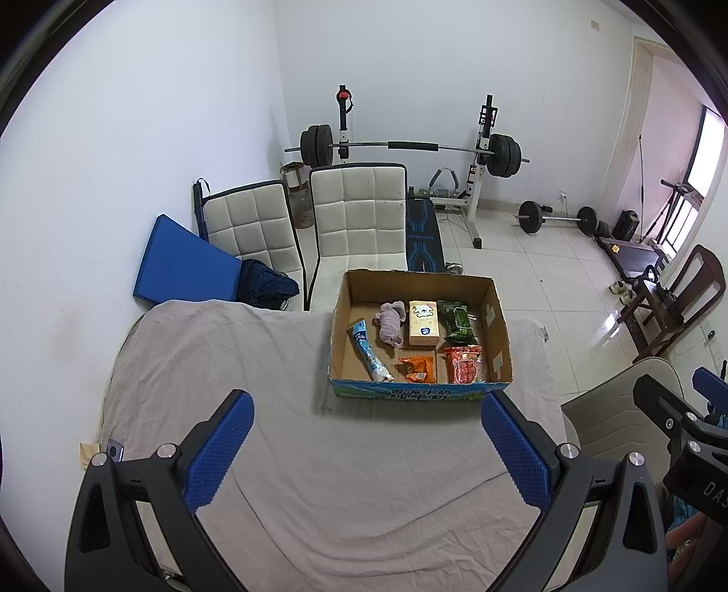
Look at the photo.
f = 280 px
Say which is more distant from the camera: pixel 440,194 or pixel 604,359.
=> pixel 440,194
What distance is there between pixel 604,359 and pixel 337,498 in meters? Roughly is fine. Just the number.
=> 1.8
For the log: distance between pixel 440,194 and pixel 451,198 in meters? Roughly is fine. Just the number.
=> 0.1
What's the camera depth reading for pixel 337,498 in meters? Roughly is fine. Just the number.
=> 0.4
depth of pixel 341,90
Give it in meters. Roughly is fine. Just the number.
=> 1.3
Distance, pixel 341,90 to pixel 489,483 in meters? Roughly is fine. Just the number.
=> 1.9
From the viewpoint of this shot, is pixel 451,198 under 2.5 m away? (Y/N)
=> Y
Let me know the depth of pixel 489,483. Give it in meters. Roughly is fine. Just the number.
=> 0.4
